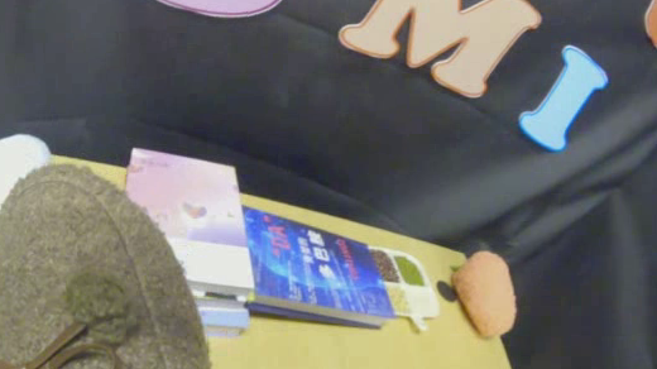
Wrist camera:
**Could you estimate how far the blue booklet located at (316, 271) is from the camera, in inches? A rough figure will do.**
24 in

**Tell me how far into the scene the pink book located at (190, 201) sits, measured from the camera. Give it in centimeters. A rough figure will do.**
54 cm

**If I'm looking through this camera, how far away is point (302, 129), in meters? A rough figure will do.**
0.86 m

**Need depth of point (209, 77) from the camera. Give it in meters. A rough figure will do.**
0.75 m

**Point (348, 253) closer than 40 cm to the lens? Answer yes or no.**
no

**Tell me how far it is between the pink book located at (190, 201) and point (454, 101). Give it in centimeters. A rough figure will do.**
62 cm

